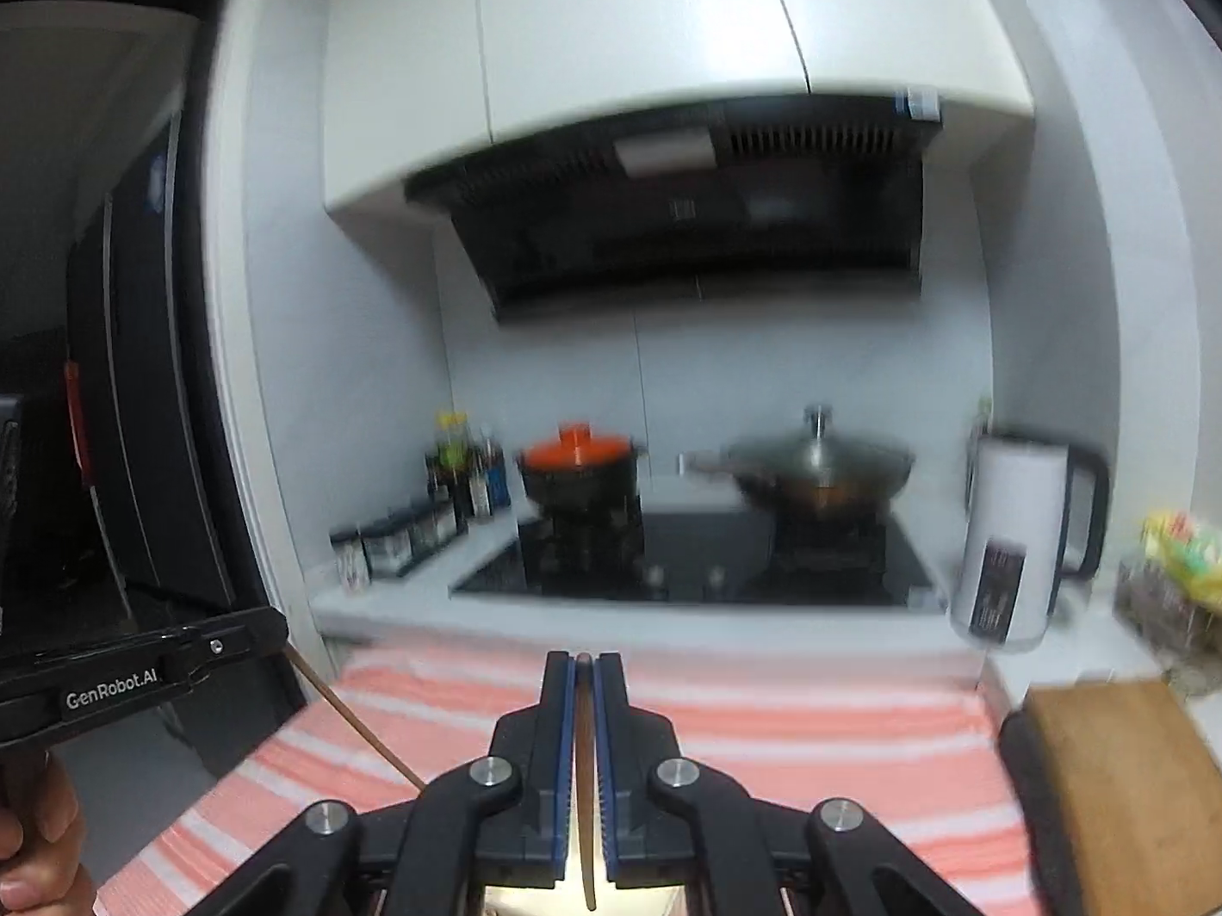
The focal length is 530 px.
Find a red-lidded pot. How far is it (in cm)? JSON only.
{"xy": [581, 472], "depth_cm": 85.6}
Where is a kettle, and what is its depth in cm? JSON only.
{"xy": [1021, 484], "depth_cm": 42.1}
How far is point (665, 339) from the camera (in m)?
1.062
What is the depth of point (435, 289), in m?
1.172
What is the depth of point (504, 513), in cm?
123.3
